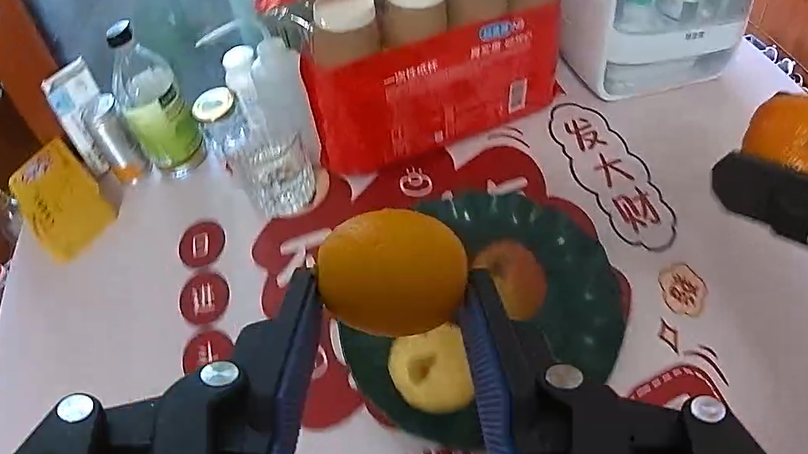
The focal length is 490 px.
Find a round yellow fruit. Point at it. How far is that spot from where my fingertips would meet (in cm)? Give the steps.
Where the fingertips would meet: at (382, 288), depth ≈ 13.1 cm
Round yellow fruit: at (388, 269), depth ≈ 10.9 cm
Forward = object depth - fingertip depth = 10.9 - 13.1 = -2.2 cm
Right of the fingertips ≈ 0.1 cm
Down from the fingertips ≈ -1.0 cm
Distance = √(forward² + right² + down²) = √((-2.2)² + 0.1² + (-1.0)²) = 2.4 cm
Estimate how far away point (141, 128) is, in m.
0.499
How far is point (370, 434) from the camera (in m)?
0.343
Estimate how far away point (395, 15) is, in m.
0.418
